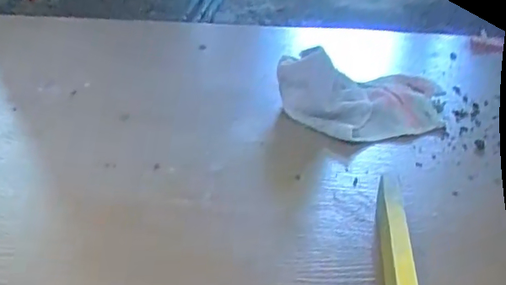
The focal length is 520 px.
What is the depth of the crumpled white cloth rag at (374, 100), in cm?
80.3
